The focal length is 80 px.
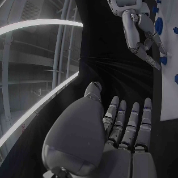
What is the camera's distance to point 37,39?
1845mm

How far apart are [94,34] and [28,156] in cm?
166.4

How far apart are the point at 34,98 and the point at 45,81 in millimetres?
554

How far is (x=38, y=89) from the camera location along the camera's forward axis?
212.0 cm

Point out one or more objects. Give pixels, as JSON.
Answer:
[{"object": "peg", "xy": [163, 60]}]

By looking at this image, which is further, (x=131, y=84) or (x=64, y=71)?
(x=64, y=71)

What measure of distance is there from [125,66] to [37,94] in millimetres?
2392

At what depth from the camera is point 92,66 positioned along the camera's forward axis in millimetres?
1338

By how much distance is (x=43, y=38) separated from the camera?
2.016m

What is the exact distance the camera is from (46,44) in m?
2.143

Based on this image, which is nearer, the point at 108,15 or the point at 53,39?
the point at 108,15

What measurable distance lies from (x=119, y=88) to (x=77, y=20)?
2.417 metres

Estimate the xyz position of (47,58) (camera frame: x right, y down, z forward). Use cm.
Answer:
(-127.1, -77.5, 213.8)

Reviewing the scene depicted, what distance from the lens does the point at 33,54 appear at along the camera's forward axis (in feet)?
5.974

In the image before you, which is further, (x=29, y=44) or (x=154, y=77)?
(x=29, y=44)

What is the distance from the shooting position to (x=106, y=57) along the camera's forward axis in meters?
1.237

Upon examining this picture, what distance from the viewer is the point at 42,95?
2220 millimetres

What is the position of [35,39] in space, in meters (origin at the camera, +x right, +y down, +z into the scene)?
(-1.535, -1.170, 1.812)
